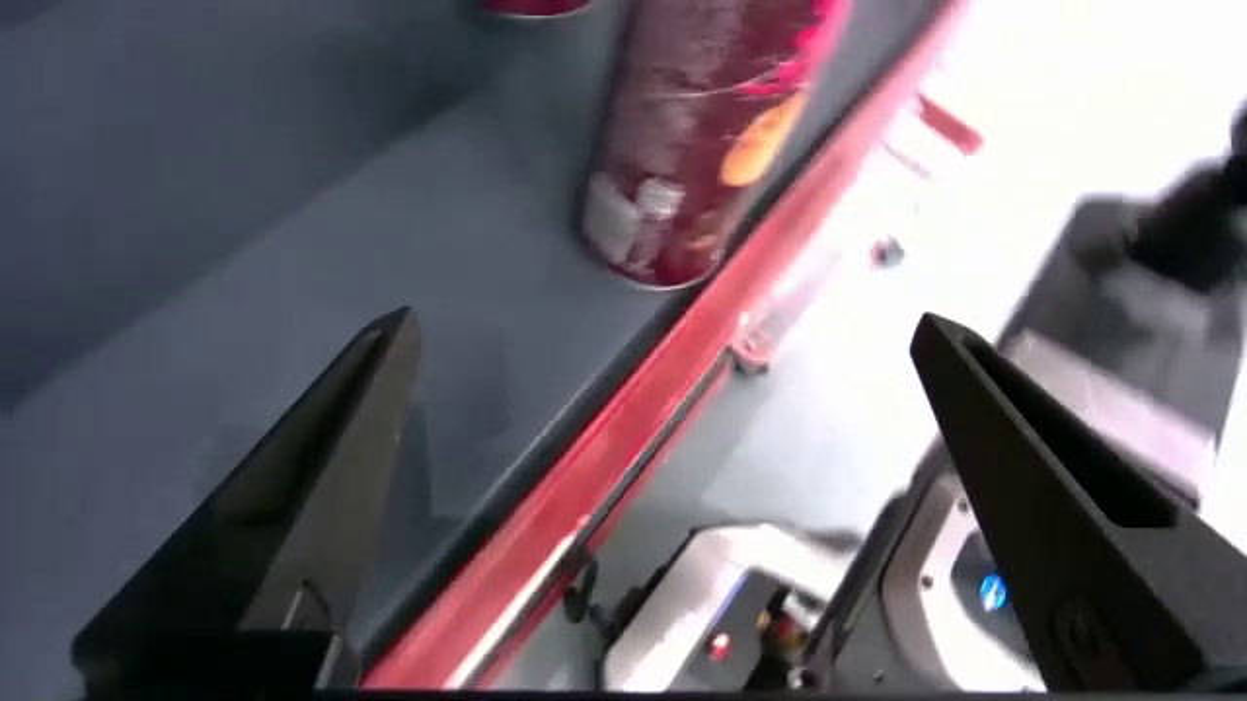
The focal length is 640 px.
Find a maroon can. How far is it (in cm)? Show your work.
Pixel: (692, 137)
Edge pixels: (610, 101), (780, 152)
Span in pixels = √((780 − 610)² + (152 − 101)²) = 177 px
Actual span ≈ 6.0 cm
Depth = focal length × actual span / span in pixels = 640 × 6.0 / 177 = 21.7 cm
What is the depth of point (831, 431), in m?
1.305
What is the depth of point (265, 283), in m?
0.241
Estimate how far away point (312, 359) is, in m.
0.231
